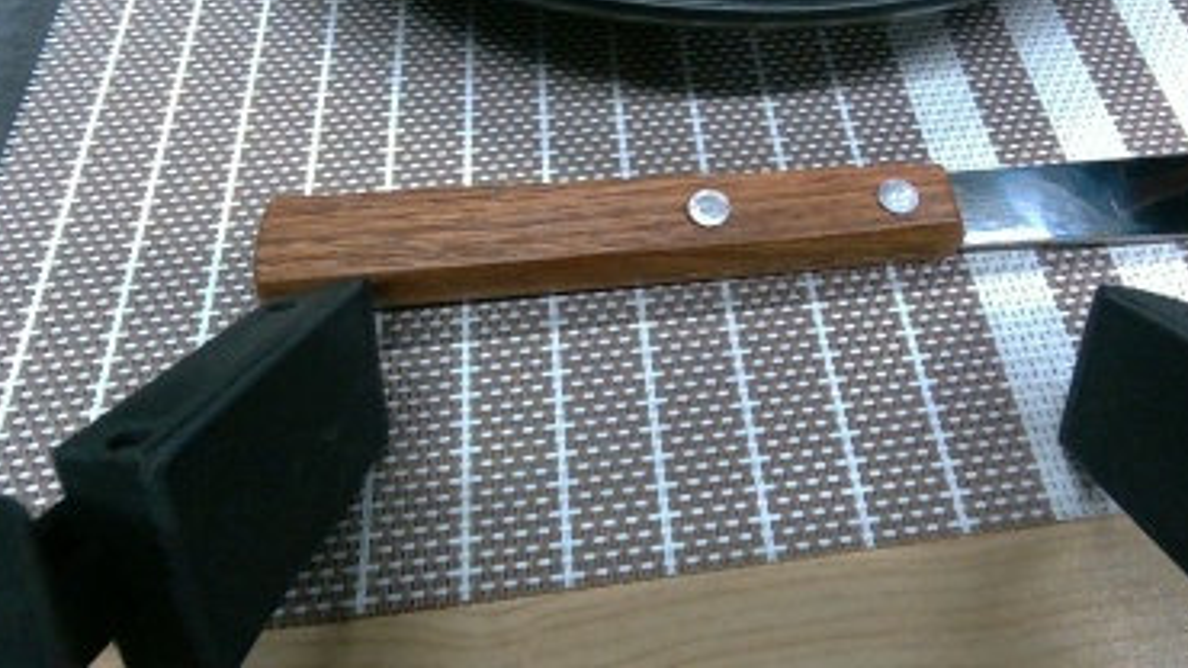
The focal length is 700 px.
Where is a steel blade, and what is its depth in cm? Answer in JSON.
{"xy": [1151, 197], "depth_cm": 10.7}
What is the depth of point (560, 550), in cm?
8.8
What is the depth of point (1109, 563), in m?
0.087
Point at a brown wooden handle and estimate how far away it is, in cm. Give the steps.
Location: (608, 232)
Edges: (257, 256), (959, 213)
Apparent span = √((959 − 257)² + (256 − 213)²) = 703 px
Real span ≈ 9.7 cm
Depth = focal length × real span ÷ apparent span = 700 × 9.7 ÷ 703 = 9.7 cm
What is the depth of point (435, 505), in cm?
9.0
